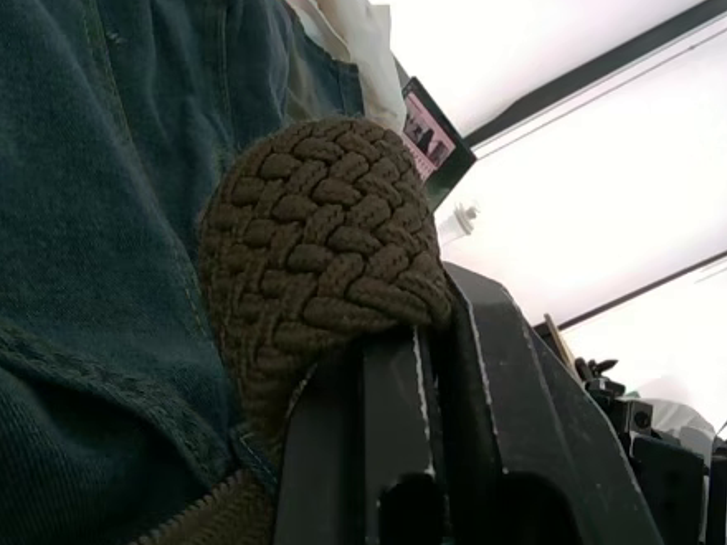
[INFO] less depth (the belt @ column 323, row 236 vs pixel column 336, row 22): The belt @ column 323, row 236
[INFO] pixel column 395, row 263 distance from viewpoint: 7.5 centimetres
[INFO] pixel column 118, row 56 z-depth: 22.4 centimetres
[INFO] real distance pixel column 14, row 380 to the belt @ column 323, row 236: 8.2 centimetres
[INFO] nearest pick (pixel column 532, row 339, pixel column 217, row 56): Pixel column 532, row 339
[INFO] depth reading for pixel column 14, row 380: 12.4 centimetres
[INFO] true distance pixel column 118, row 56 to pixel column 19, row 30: 5.4 centimetres
